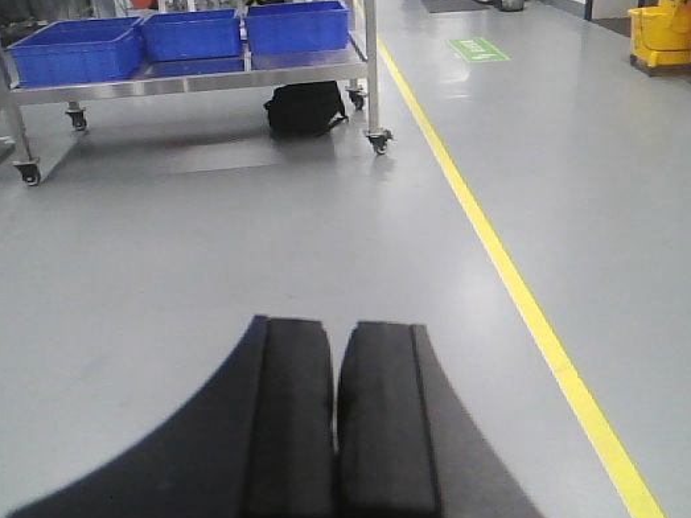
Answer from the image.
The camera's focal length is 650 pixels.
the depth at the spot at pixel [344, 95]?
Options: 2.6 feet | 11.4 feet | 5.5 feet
11.4 feet
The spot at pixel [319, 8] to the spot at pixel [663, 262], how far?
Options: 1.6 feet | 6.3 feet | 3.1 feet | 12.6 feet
6.3 feet
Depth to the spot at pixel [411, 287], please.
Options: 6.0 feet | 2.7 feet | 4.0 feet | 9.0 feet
6.0 feet
